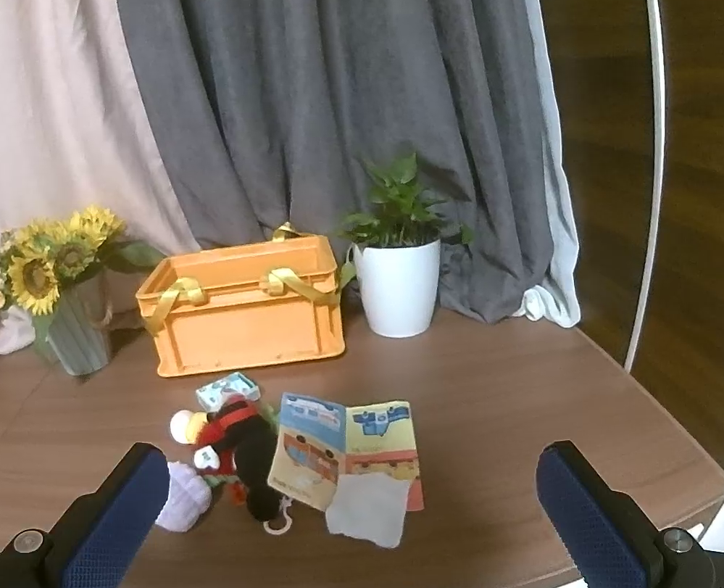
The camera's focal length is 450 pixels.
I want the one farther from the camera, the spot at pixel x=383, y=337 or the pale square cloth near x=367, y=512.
the spot at pixel x=383, y=337
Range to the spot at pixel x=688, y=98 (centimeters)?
approximately 35.9 cm
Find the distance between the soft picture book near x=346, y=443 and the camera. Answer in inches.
approximately 18.7 in
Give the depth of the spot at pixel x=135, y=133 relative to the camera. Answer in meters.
approximately 0.697 m
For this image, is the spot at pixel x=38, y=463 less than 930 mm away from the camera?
yes
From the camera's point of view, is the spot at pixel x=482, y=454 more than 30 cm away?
yes
